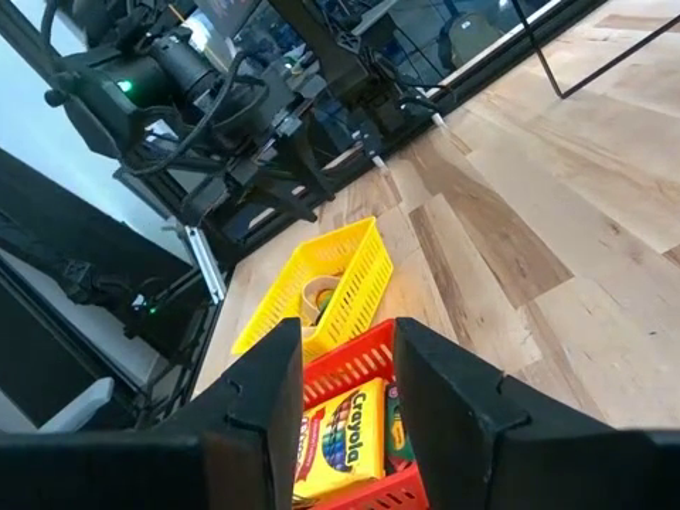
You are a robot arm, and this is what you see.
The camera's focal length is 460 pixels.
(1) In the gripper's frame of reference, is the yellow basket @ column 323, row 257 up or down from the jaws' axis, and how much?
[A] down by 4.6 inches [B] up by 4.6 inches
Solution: [A]
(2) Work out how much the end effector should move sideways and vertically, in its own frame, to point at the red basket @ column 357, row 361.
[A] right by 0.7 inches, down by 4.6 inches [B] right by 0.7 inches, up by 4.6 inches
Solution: [A]
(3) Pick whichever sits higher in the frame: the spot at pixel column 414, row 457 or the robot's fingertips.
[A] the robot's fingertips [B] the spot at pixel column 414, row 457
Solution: [A]
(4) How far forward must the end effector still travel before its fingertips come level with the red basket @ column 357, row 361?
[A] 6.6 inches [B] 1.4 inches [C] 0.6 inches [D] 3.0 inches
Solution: [A]
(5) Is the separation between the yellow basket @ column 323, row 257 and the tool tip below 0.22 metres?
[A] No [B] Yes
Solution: [A]
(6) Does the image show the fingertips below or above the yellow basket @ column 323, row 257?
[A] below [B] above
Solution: [A]
